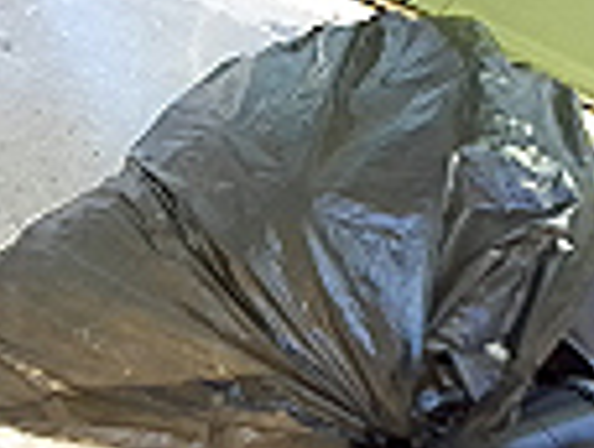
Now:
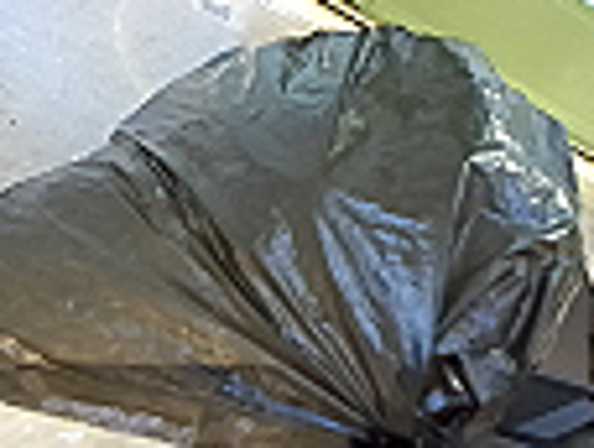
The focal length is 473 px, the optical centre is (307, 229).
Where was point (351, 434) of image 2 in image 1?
moved
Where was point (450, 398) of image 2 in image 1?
moved
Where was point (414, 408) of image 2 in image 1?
moved
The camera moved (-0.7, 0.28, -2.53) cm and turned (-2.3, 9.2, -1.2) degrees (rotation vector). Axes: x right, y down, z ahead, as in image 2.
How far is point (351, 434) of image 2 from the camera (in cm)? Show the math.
In image 1: it moved, so can't triangulate
Depth ≈ 12.2 cm
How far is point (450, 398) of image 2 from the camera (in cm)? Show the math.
In image 1: it moved, so can't triangulate
Depth ≈ 12.4 cm
